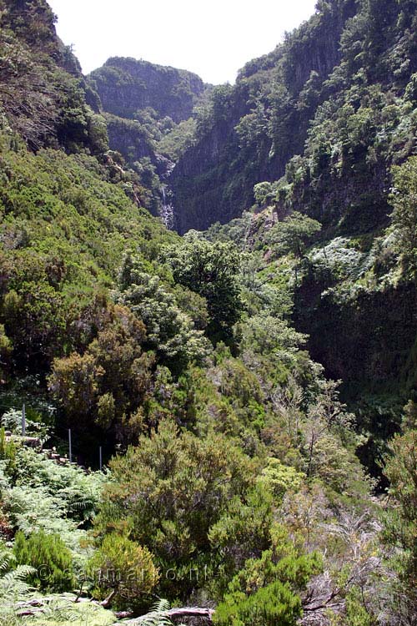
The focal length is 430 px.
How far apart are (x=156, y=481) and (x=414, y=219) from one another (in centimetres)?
2091

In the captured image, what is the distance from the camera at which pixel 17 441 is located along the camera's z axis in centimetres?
763

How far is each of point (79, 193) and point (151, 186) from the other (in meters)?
55.5

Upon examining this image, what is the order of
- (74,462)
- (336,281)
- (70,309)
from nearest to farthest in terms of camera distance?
(74,462)
(70,309)
(336,281)

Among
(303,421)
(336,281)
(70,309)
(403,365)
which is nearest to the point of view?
(70,309)

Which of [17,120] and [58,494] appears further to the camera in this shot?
[17,120]

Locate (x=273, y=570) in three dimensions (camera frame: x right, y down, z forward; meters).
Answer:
(0.78, 3.06, 5.11)

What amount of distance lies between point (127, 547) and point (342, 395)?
79.2 feet

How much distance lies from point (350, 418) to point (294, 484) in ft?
35.3

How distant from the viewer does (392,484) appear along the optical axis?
6.36 metres

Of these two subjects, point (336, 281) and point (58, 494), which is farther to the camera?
point (336, 281)

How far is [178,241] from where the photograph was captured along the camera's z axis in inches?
1039

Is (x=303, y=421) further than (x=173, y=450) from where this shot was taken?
Yes

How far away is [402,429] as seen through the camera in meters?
20.8

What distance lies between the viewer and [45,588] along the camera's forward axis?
15.4ft

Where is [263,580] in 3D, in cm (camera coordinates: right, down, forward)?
(64, 314, 506)

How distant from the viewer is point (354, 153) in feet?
119

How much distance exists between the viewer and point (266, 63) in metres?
79.1

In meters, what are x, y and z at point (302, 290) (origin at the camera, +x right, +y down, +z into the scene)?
(7.00, -1.71, 32.09)

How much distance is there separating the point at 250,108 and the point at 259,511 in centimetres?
7912

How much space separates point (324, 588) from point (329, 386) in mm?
16451

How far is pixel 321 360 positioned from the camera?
3023 cm

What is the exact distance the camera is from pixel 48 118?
21.3m
